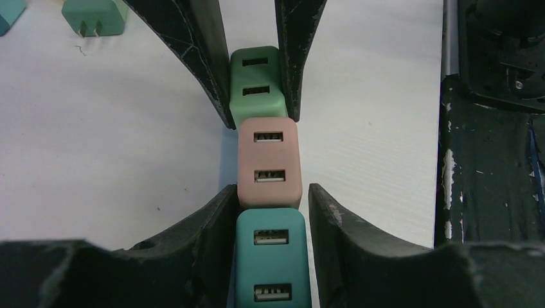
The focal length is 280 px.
Question: A robot computes the horizontal offset from the teal plug at 95,17 to the green plug at 258,101 in image pixels, with x increasing rightward. Is that offset negative or positive?
Answer: positive

Question: Would a stick that only spans the distance from the camera to the green plug at 258,101 be long enough to touch the teal plug at 95,17 from the camera?
Answer: no

Question: Suppose a robot labels objects in order along a horizontal pass, and the green plug at 258,101 gets an earlier label than the teal plug at 95,17. Did it start at the right or left?
Answer: right

Question: First claim: the green plug at 258,101 is not nearer the camera than the teal plug at 95,17. Second claim: the teal plug at 95,17 is not nearer the camera than the green plug at 258,101. Which is mistaken, the first claim or the second claim?
Answer: the first claim

